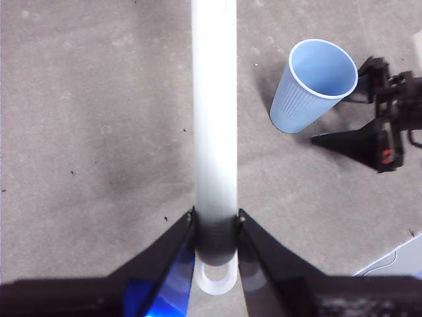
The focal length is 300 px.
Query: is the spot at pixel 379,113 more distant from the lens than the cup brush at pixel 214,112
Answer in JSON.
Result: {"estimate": true}
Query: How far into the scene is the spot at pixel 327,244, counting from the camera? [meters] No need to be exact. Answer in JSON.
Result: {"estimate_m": 0.37}
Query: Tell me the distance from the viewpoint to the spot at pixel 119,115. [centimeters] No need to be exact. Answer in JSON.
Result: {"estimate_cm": 40}
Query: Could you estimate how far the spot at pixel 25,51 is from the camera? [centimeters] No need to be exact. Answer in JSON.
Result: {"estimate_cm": 42}
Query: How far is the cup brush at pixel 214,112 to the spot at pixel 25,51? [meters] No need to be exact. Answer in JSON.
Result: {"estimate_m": 0.42}
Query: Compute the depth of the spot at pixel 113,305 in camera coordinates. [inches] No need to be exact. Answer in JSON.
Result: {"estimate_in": 2}
